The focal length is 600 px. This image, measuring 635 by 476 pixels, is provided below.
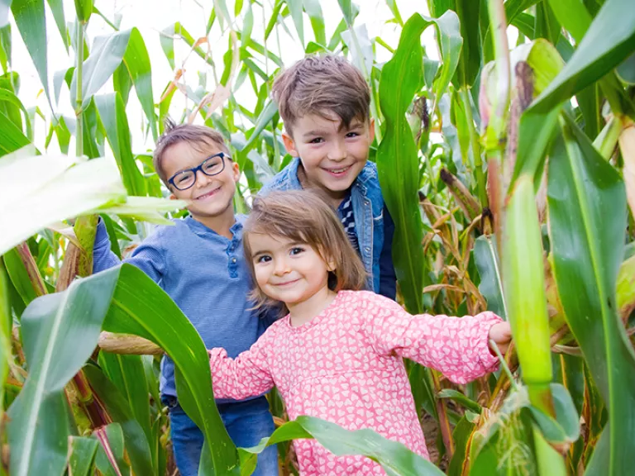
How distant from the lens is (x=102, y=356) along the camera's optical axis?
1.28m

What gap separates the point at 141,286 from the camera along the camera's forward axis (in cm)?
67

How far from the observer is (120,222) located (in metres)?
1.79

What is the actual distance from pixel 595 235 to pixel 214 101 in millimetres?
975

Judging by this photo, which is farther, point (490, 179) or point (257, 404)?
point (257, 404)

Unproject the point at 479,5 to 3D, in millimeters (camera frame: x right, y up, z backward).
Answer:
(269, 389, -1021)

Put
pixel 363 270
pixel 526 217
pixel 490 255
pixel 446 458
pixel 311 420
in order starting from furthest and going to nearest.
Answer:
pixel 446 458 > pixel 363 270 > pixel 490 255 > pixel 311 420 > pixel 526 217

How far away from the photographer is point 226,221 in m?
1.63

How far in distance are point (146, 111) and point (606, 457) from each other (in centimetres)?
118

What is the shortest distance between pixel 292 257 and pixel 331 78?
1.82 feet

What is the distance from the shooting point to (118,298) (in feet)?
2.26

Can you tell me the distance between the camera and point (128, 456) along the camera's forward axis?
1.05m

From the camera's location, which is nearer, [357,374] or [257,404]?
[357,374]

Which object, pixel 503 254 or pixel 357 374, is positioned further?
pixel 357 374

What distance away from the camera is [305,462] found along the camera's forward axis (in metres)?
1.15

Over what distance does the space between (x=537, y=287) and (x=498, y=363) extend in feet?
1.53

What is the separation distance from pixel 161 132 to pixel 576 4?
4.67 feet

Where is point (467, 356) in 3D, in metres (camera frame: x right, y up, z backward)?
(0.22, -0.18, -0.91)

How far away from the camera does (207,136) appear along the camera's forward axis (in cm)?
157

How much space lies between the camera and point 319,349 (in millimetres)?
1167

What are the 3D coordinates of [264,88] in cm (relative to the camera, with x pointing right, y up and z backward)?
(-18, 52, -207)

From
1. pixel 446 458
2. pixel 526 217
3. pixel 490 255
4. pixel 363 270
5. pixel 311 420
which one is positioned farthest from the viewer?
pixel 446 458

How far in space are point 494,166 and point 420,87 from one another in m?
0.70
